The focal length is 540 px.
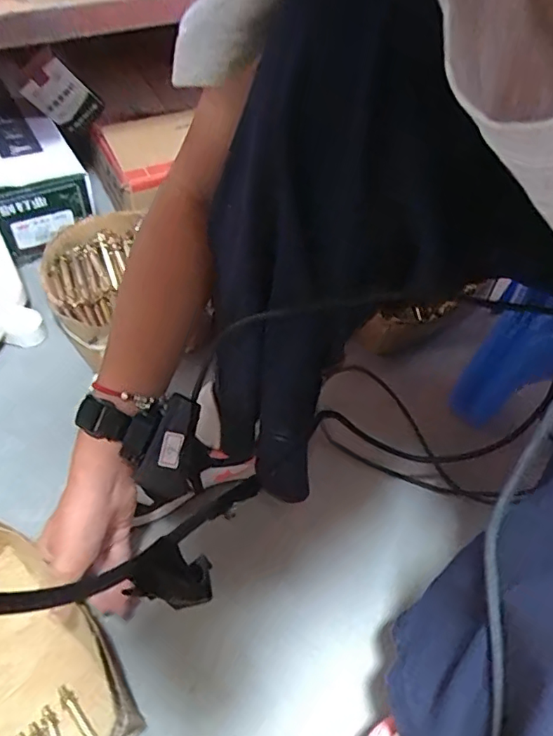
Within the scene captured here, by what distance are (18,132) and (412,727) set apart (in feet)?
2.68

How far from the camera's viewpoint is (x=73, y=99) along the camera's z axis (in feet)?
2.54

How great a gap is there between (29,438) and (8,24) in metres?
0.43

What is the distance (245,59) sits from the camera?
10.65 inches

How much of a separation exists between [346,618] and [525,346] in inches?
13.00

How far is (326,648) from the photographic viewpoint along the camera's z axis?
491mm

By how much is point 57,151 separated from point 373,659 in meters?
0.73

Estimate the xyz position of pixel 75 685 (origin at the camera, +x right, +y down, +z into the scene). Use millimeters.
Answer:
(-165, 261, 445)

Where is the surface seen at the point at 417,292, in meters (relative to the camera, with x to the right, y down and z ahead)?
(0.088, -0.047, 0.335)

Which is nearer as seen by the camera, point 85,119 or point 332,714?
point 332,714

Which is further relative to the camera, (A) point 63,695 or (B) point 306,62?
(A) point 63,695

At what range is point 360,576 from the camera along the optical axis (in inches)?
20.81

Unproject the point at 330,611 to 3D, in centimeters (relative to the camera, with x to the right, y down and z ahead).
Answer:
(5.0, 22.9, 50.9)

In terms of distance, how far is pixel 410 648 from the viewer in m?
0.36

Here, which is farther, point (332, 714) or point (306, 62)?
point (332, 714)

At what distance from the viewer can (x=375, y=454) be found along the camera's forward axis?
0.58m

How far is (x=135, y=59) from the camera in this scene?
866 mm

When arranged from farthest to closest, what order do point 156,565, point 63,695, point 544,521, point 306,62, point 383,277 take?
point 63,695, point 383,277, point 306,62, point 544,521, point 156,565

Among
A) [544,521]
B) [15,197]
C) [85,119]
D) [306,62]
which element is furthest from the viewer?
[85,119]

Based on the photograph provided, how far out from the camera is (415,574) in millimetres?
533

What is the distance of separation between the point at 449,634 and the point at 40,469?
45.6 centimetres

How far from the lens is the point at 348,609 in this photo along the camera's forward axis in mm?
512

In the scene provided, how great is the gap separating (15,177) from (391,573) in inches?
28.91
